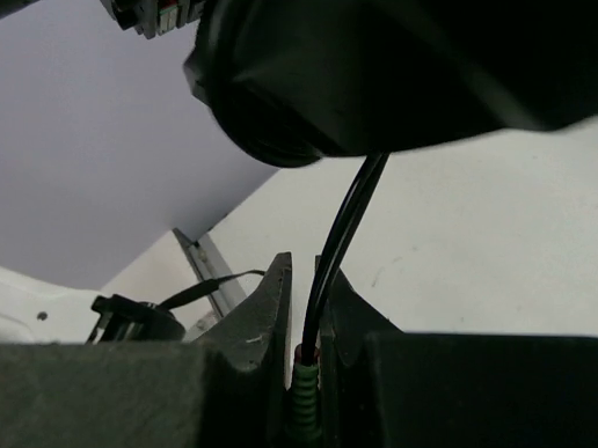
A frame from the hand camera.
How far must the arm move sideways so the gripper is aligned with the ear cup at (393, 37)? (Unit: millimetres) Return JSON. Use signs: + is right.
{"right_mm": 14}
